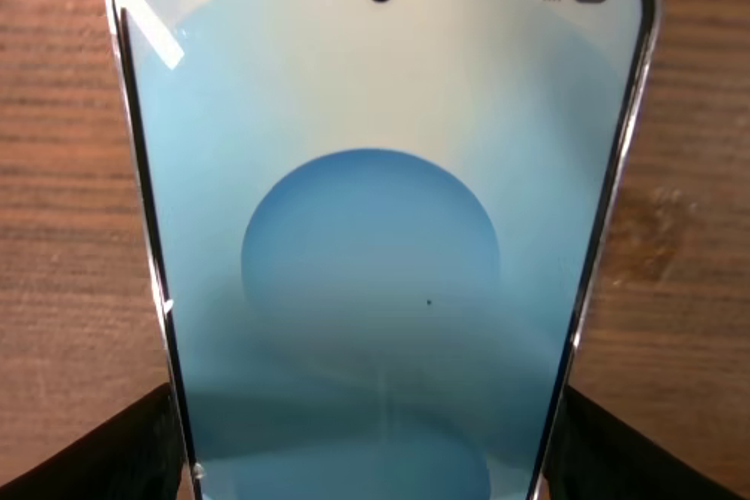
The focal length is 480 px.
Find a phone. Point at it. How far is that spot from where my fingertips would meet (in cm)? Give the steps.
Where the fingertips would meet: at (365, 407), depth ≈ 9.5 cm
Phone: at (383, 112), depth ≈ 7.2 cm
Forward = object depth - fingertip depth = 7.2 - 9.5 = -2.3 cm
Right of the fingertips ≈ 0.3 cm
Down from the fingertips ≈ -5.2 cm
Distance = sqrt(forward^2 + right^2 + down^2) = sqrt((-2.3)^2 + 0.3^2 + (-5.2)^2) = 5.7 cm
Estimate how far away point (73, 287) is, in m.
0.092
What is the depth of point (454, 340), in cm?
8.5
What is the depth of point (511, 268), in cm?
8.1
